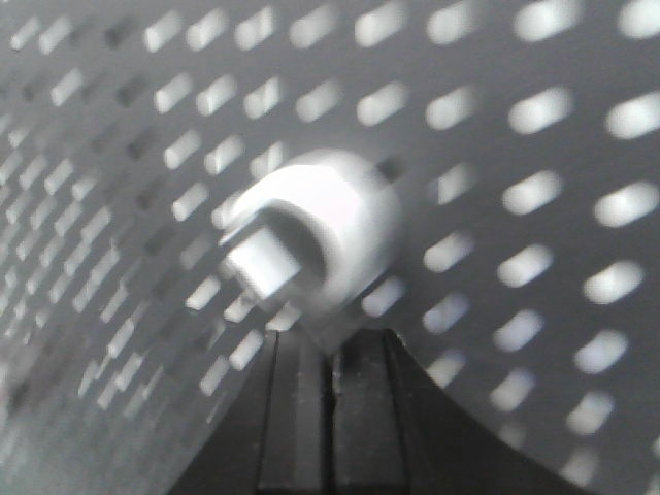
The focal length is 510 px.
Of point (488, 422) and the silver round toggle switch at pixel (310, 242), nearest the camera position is the silver round toggle switch at pixel (310, 242).
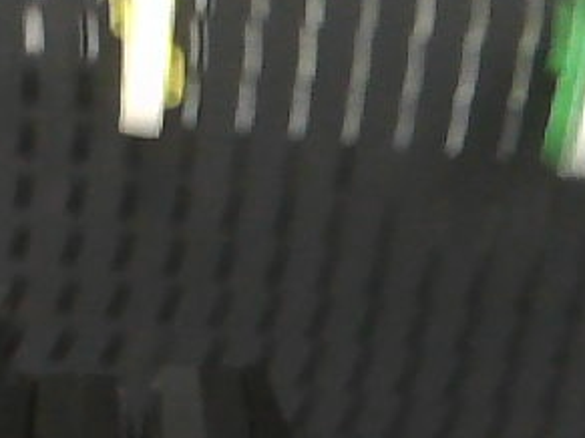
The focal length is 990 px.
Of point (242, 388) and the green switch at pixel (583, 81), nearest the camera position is point (242, 388).
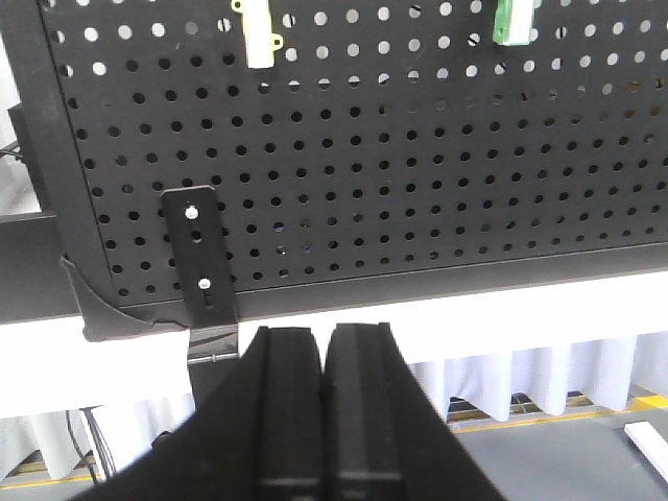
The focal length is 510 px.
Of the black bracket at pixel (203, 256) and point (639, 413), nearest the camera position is the black bracket at pixel (203, 256).
